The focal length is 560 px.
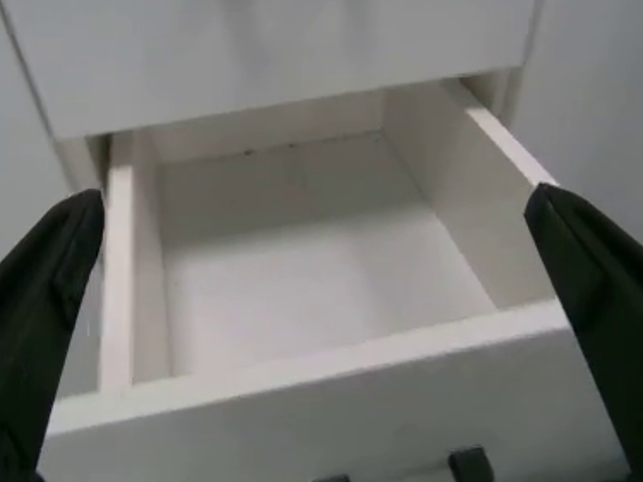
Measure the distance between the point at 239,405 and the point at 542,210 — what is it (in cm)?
16.8

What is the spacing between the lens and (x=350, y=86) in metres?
0.423

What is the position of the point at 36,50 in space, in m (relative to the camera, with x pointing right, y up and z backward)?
(-0.181, 0.122, -0.340)

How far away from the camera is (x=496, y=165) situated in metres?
0.452

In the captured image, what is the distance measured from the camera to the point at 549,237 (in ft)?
0.411

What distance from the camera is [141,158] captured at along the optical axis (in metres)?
0.481

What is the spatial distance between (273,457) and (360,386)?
68 mm

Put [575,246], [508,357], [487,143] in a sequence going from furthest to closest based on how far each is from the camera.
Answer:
[487,143] > [508,357] > [575,246]

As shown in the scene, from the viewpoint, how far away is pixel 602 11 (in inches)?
17.88

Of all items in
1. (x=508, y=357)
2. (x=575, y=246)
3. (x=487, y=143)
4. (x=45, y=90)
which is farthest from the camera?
(x=487, y=143)

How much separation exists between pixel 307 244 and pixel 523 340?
0.313 meters

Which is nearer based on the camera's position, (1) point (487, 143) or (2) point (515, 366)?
(2) point (515, 366)

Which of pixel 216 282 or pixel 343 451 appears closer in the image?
pixel 343 451

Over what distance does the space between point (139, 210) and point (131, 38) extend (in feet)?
0.430

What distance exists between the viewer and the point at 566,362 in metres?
0.300

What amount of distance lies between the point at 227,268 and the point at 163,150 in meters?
0.186

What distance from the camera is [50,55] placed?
0.345 metres

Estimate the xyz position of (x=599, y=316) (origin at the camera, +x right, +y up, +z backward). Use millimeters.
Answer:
(52, -14, -107)

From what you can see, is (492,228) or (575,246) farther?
(492,228)

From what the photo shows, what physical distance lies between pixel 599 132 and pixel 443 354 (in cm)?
37.7

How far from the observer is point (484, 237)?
19.56 inches

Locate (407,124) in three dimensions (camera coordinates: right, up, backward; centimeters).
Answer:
(9.2, 12.6, -60.9)

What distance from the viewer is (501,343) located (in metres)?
0.269
